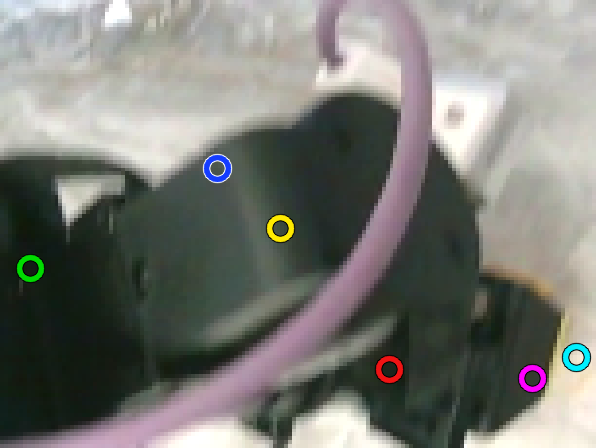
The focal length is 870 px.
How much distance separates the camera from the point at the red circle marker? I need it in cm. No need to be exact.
approximately 30 cm
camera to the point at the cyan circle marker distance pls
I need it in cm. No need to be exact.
approximately 38 cm
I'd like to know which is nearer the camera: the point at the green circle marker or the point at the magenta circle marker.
the point at the green circle marker
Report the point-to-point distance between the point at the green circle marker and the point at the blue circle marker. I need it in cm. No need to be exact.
approximately 6 cm
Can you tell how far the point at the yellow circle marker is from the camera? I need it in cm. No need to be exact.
approximately 17 cm
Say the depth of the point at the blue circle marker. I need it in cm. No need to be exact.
approximately 18 cm
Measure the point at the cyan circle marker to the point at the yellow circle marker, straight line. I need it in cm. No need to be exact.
approximately 24 cm
